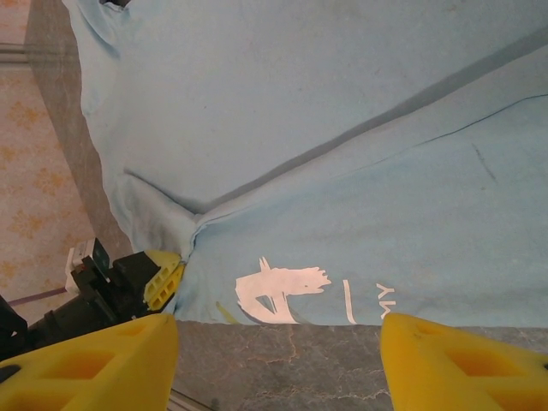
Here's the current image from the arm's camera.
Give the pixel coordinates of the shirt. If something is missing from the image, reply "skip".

column 342, row 128

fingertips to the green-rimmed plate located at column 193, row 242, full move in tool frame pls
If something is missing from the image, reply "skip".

skip

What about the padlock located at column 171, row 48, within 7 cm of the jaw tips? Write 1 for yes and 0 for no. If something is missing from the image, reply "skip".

skip

